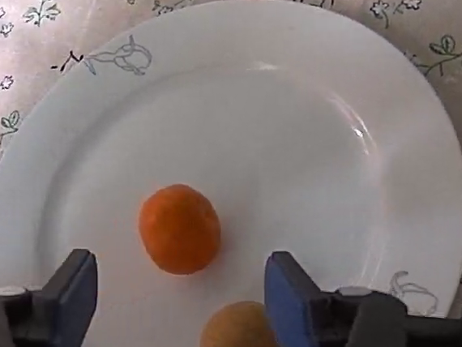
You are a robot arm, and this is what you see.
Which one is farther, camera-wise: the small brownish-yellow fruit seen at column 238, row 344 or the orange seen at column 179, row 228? the orange
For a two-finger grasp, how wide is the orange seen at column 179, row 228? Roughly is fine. about 3 cm
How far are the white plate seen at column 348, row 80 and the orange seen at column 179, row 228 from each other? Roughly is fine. about 9 cm
